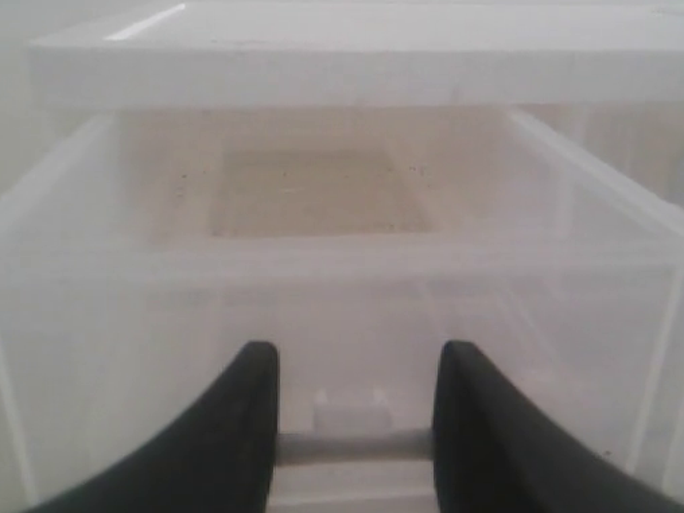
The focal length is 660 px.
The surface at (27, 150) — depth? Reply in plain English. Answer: 43 cm.
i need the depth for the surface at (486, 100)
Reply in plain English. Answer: Somewhere near 22 cm.
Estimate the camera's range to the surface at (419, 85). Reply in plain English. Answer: Maybe 21 cm.
